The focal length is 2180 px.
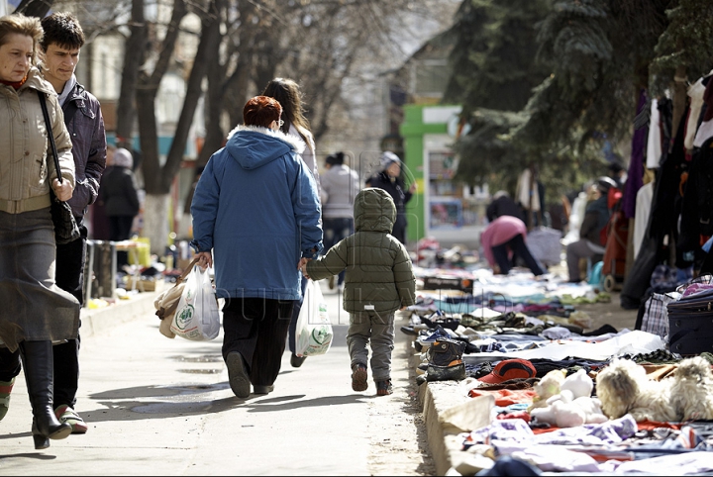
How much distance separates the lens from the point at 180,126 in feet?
144

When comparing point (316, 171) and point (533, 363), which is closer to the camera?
point (533, 363)

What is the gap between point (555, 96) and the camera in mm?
29516

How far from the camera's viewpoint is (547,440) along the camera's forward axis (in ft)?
32.4

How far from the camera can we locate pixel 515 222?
37.2m

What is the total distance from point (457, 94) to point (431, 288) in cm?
2765

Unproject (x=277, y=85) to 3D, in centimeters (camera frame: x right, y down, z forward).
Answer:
(-59, -115, 1634)

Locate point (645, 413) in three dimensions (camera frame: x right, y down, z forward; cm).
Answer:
(141, 85, 1067)

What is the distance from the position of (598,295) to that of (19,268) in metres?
18.1

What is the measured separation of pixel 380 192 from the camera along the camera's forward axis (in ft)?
49.5

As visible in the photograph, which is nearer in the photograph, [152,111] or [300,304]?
[300,304]

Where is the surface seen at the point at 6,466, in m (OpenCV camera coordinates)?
(-1.60, 1.05, 10.00)

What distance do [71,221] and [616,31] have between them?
1495 cm

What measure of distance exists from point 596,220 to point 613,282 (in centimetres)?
492

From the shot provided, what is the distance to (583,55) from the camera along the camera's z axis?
2520cm

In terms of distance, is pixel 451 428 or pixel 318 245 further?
pixel 318 245

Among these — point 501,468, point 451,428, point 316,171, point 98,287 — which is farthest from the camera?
point 98,287

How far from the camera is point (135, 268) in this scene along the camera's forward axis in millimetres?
30062

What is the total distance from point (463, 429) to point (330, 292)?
70.6 ft

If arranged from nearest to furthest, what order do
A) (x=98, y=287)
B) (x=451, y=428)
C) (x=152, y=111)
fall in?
(x=451, y=428) → (x=98, y=287) → (x=152, y=111)

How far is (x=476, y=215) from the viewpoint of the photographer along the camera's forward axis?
7825 centimetres

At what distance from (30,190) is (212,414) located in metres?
3.11

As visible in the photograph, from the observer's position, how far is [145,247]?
3409 centimetres
